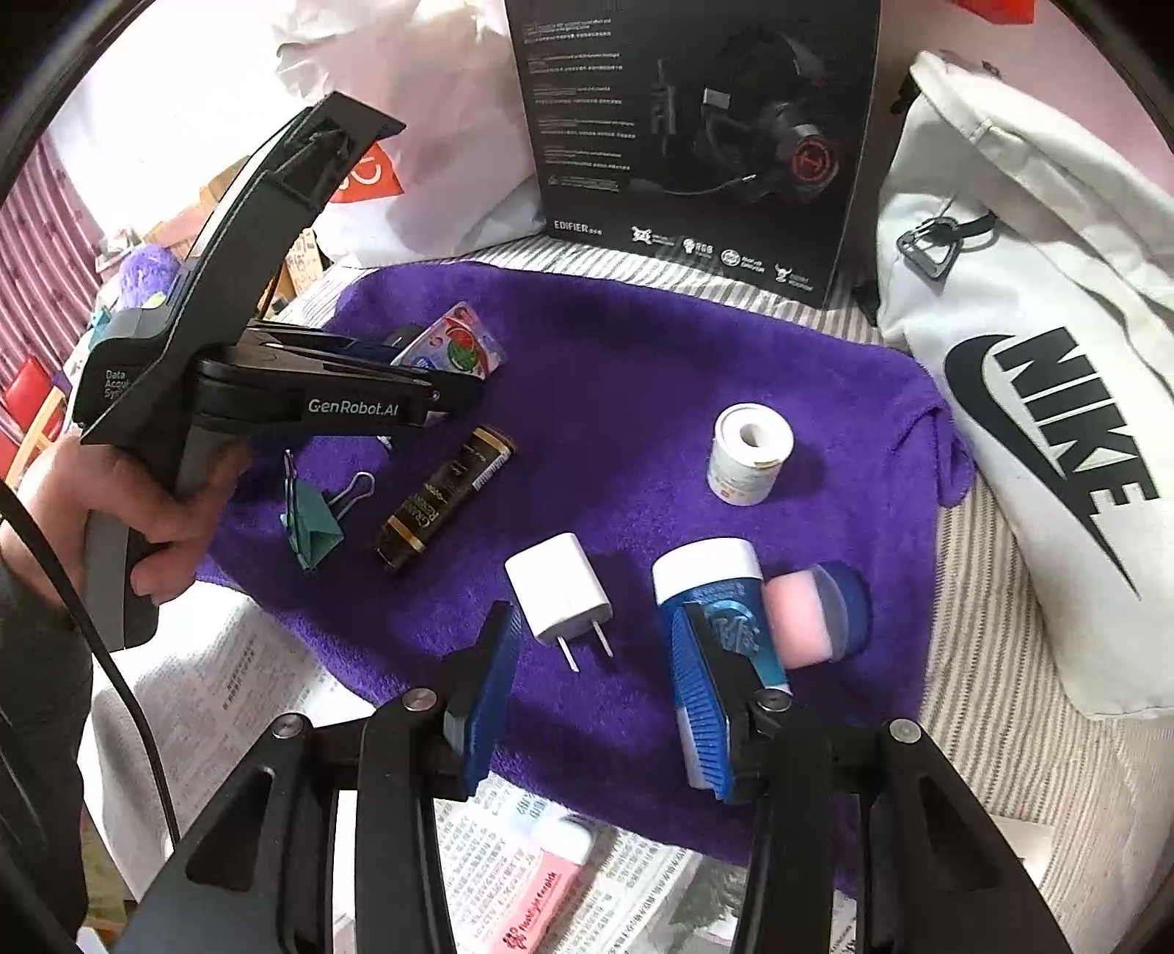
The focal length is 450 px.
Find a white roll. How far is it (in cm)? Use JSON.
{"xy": [749, 456], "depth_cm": 15.6}
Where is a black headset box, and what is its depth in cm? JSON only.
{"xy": [698, 125], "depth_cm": 18.0}
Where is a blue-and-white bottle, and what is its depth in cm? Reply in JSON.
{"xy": [716, 595], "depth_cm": 12.7}
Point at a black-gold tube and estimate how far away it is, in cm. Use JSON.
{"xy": [445, 500], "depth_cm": 18.2}
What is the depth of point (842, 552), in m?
0.164
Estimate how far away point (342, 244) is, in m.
0.296
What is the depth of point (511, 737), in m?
0.142
